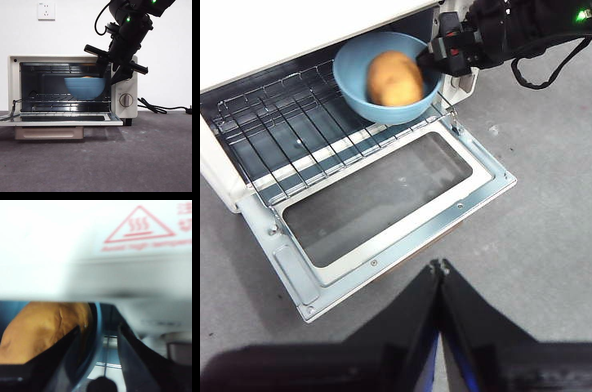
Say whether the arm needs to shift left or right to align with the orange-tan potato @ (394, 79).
left
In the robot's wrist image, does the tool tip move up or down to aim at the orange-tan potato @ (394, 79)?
up
